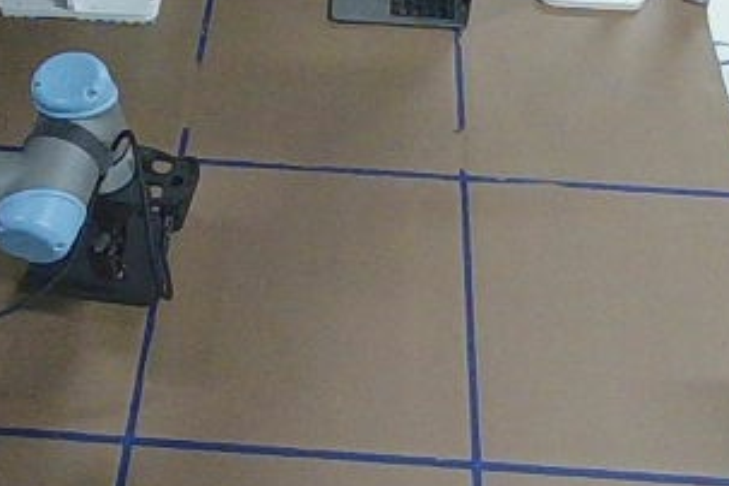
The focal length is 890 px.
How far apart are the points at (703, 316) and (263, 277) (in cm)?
55.6
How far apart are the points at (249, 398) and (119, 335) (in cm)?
18.3
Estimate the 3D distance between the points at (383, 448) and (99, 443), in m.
0.326
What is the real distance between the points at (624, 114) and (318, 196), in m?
0.475
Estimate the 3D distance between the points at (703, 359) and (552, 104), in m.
0.423
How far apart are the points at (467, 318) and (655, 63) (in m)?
0.549
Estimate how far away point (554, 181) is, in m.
1.232
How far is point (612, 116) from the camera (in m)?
1.302
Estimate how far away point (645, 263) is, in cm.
116.0
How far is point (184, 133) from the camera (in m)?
1.284
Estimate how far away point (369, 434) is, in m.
1.029
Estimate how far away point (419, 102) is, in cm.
131.6
